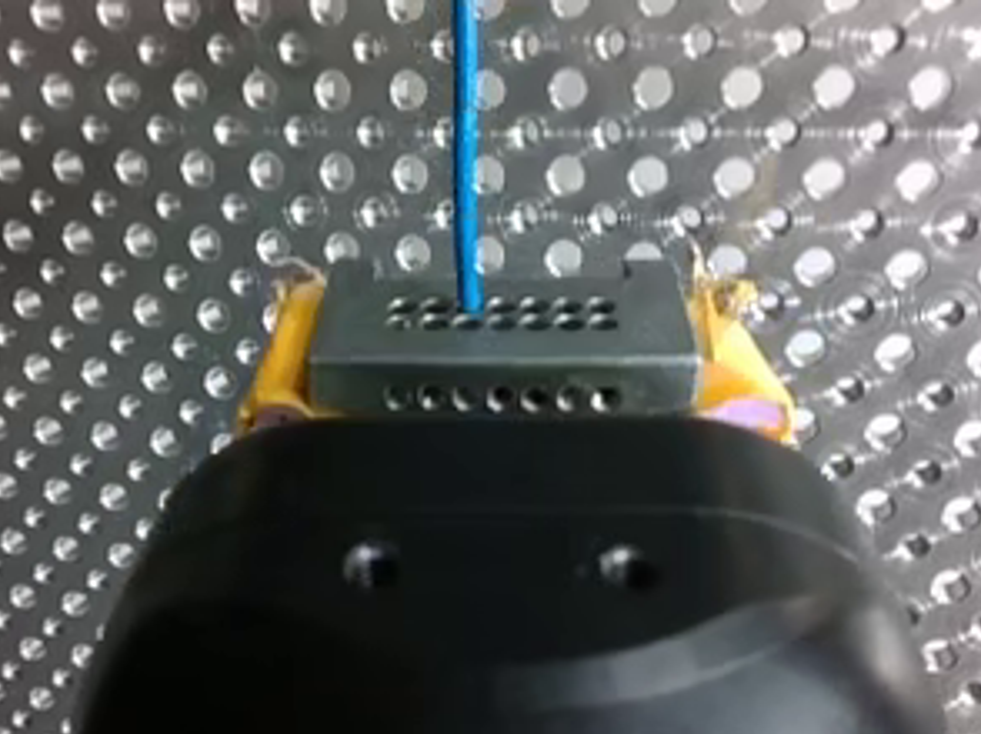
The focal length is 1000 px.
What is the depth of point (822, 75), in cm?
22.5
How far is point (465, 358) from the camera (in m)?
0.110
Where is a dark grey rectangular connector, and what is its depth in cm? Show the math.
Pixel: (575, 345)
Opposite edges: (318, 336), (692, 336)
Size in pixels = 692 − 318 = 374 px
Physical size ≈ 4.2 cm
Depth = focal length × physical size ÷ size in pixels = 1000 × 4.2 ÷ 374 = 11.2 cm
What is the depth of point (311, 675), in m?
0.067
